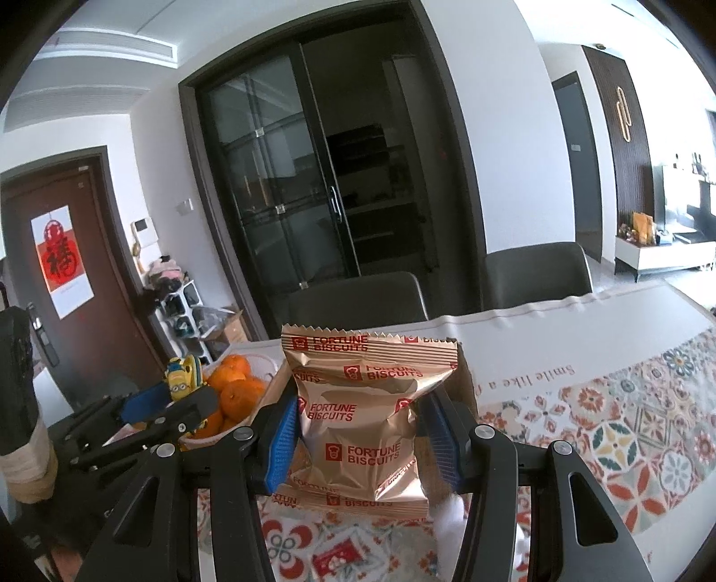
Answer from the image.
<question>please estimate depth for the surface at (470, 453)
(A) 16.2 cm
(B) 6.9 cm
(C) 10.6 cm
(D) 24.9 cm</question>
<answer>B</answer>
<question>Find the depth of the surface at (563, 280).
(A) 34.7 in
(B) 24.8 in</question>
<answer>B</answer>
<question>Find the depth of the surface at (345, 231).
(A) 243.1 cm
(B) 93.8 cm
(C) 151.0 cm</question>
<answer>C</answer>
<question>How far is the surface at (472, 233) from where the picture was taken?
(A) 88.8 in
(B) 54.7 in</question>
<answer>B</answer>
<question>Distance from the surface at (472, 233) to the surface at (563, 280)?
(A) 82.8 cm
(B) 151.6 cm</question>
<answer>A</answer>
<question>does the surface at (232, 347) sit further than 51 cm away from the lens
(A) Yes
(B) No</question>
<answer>A</answer>
